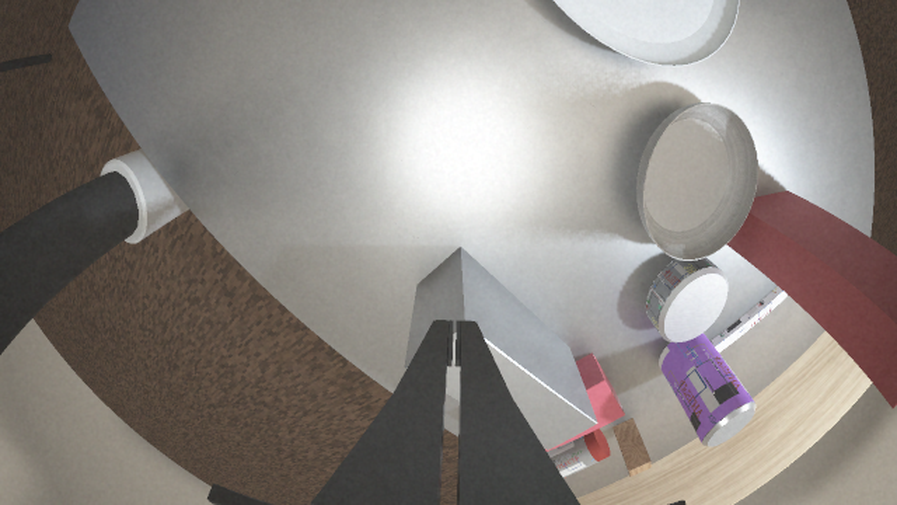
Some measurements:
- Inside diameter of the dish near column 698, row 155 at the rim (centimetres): 12.6 cm
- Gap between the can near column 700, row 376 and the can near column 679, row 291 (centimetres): 2.0 cm
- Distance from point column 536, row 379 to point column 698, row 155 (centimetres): 21.8 cm
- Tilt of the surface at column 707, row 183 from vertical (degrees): 90 degrees
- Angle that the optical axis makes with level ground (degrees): 63 degrees
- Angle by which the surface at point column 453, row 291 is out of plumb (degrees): 0 degrees
